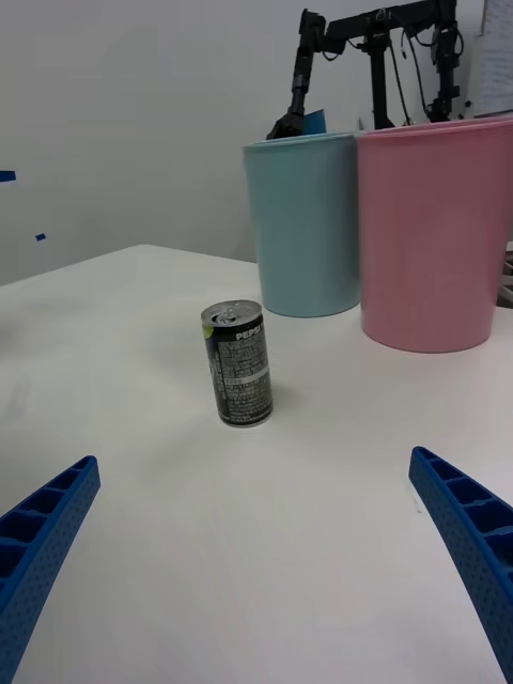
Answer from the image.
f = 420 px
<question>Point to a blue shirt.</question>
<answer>I don't see a blue shirt.</answer>
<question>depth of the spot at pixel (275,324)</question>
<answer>About 57.0cm</answer>
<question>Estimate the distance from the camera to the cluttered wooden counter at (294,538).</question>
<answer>The camera can't see the cluttered wooden counter from here.</answer>
